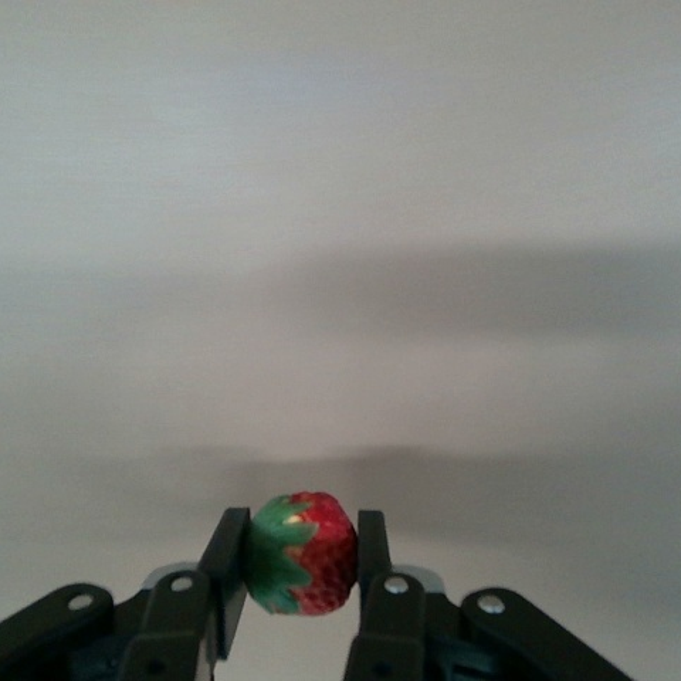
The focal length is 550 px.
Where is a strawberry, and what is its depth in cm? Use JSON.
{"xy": [300, 561], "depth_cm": 13.0}
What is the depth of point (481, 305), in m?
0.183
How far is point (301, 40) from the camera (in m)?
0.166
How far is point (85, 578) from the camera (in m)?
0.219
